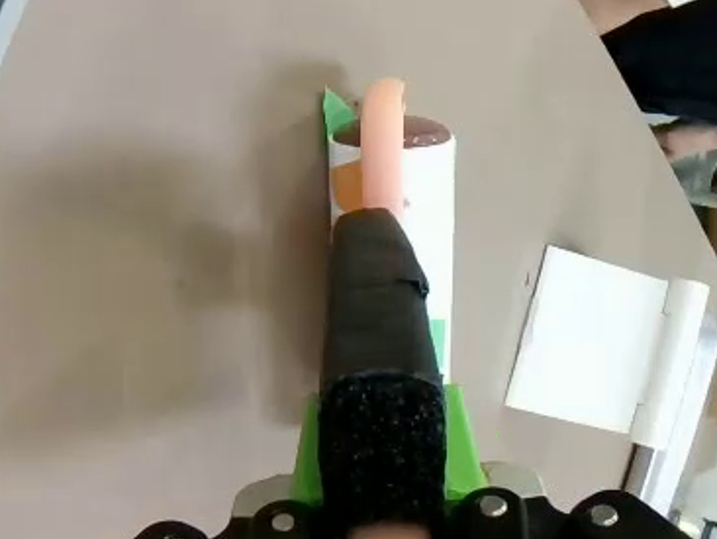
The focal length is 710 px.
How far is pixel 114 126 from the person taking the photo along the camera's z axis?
0.18 m

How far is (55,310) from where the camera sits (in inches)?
7.07

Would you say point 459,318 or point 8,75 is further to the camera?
point 459,318

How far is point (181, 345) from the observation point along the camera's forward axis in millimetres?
217

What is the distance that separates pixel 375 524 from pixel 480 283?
0.27m

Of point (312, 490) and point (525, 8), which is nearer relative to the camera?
point (312, 490)

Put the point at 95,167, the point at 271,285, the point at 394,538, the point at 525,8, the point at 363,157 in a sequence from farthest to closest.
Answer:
the point at 525,8, the point at 271,285, the point at 363,157, the point at 95,167, the point at 394,538

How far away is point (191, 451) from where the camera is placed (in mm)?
229

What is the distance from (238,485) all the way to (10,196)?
138 millimetres

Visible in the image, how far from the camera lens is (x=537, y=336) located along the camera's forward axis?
42.3 cm

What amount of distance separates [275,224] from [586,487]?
515 millimetres

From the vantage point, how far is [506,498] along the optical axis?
10.8 cm

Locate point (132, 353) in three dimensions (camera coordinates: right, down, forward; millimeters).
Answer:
(-67, 25, 202)

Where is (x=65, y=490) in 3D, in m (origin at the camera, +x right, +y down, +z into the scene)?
(-0.087, 0.066, 0.192)

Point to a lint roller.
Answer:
[404, 189]

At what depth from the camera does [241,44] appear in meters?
0.21

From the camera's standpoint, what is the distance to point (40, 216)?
0.559 feet

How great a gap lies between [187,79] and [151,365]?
8.7cm
